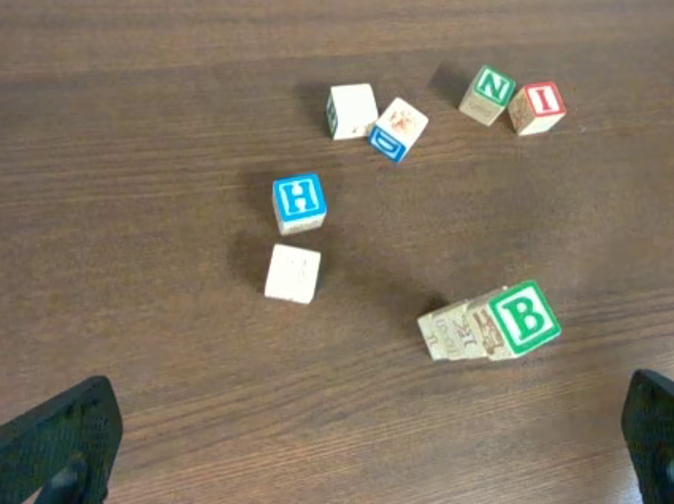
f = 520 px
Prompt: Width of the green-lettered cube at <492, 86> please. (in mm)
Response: The span of the green-lettered cube at <492, 86> from edge to edge is 33 millimeters.

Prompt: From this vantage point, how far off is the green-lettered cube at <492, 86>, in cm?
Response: The green-lettered cube at <492, 86> has a depth from the camera of 40.9 centimeters.

